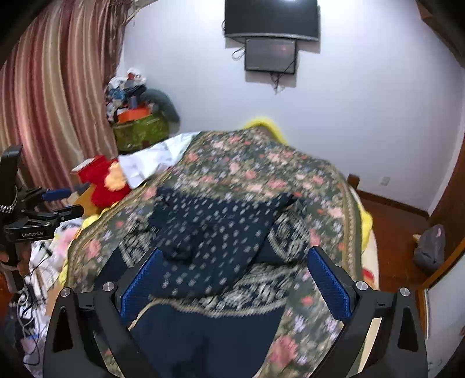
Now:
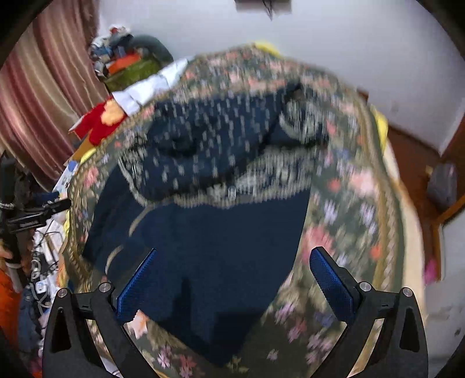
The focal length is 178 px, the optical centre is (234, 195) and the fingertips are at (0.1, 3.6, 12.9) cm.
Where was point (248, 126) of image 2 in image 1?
[240, 241]
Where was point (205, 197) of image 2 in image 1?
[198, 308]
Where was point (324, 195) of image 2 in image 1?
[296, 310]
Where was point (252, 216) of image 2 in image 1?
[235, 329]
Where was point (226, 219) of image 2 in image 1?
[214, 329]
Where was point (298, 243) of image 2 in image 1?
[268, 350]
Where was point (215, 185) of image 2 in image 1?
[207, 296]
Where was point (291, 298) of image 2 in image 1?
out of view
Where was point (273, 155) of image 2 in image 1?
[259, 276]
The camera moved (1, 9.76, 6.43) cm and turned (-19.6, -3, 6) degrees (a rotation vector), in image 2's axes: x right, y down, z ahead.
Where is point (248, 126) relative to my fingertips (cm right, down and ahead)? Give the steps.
In image 1: (240, 241)
Lens distortion: too large to triangulate
Estimated depth ~ 30.7 cm
Right of the camera ~ 2.6 cm
Down from the camera ~ -12.7 cm
Offset = (right, down, depth) - fingertips = (2.6, -12.7, 30.7) - (0.1, 3.6, 12.9) = (2.5, -16.3, 17.8) cm
If I closed now, would that point be between the fingertips? no
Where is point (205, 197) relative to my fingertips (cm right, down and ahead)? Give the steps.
In image 1: (198, 308)
Lens distortion: too large to triangulate
Estimated depth ~ 25.8 cm
Right of the camera = (x - centre x) * depth / focal length = (205 - 234) * 25.8 / 178 = -4.2 cm
Down from the camera = (y - centre y) * depth / focal length = (197 - 195) * 25.8 / 178 = 0.3 cm
Offset = (right, down, depth) - fingertips = (-4.2, 0.3, 25.8) - (0.1, 3.6, 12.9) = (-4.3, -3.3, 12.9) cm
If I closed now, would that point be between the fingertips? no
